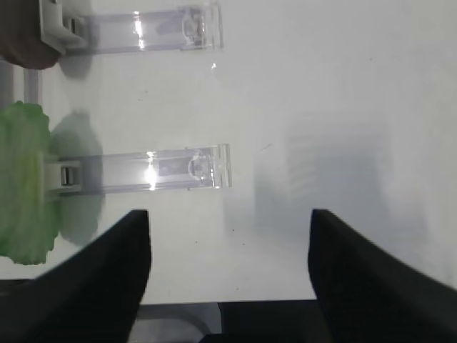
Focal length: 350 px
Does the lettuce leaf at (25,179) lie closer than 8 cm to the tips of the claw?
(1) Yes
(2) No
(2) No
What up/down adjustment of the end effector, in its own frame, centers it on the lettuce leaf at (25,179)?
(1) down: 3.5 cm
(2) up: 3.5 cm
(1) down: 3.5 cm
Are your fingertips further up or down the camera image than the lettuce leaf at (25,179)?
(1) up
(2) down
(2) down
